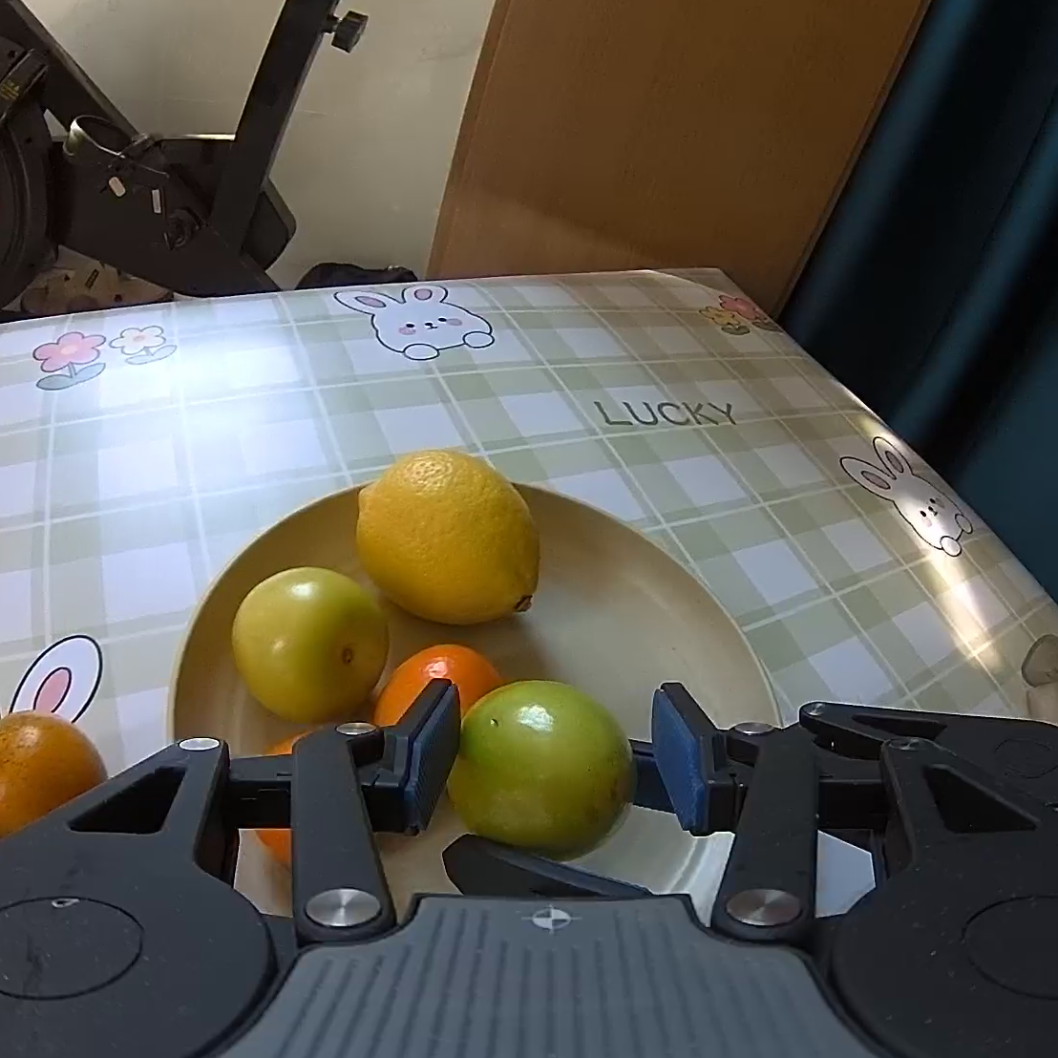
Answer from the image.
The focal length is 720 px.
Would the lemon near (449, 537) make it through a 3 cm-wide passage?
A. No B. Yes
A.

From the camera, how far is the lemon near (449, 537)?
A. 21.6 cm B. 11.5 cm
A.

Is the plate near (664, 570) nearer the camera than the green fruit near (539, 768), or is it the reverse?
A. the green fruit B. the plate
A.

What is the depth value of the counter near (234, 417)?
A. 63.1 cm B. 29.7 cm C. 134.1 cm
B.

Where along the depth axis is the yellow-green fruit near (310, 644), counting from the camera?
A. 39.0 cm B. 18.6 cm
B.

